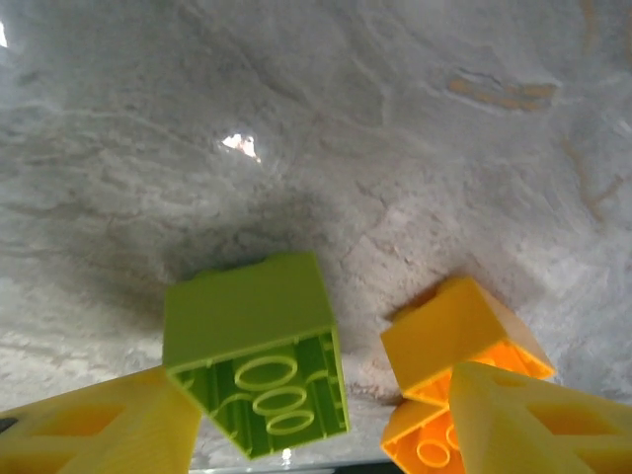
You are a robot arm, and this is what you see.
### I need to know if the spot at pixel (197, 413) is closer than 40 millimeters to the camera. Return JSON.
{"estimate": false}

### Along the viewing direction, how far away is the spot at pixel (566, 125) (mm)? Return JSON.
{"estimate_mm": 80}

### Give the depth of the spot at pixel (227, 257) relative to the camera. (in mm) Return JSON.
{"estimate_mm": 84}

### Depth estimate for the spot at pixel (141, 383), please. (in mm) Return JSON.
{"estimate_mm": 77}

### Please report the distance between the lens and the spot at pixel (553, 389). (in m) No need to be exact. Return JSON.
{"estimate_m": 0.07}

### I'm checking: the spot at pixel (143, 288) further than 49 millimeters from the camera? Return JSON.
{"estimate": true}

